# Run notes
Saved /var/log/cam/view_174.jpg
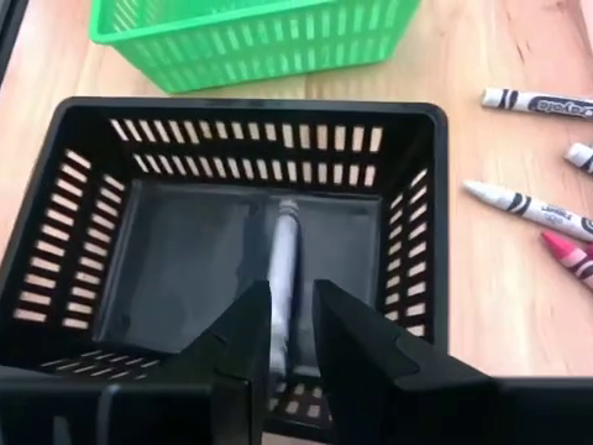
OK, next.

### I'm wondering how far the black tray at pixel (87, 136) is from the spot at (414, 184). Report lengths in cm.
14.0cm

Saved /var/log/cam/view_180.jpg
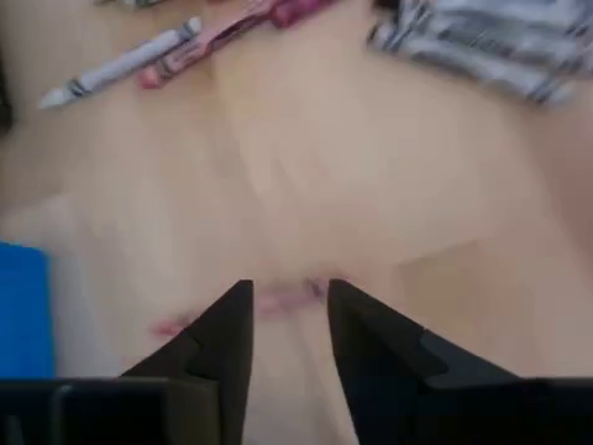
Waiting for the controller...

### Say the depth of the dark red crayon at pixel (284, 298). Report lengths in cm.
17.5cm

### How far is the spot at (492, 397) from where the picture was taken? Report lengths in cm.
4.7cm

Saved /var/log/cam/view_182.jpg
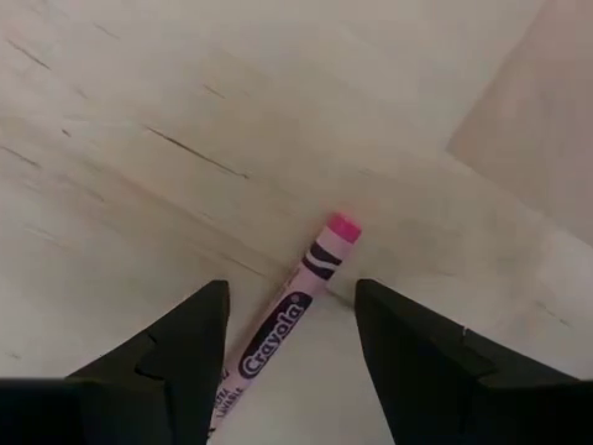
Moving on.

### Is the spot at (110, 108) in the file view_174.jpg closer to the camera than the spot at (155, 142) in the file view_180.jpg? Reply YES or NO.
YES

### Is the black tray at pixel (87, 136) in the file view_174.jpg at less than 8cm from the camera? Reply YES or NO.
NO

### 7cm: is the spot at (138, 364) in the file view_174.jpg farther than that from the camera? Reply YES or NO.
YES

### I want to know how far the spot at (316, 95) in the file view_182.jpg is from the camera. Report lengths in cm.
8.9cm

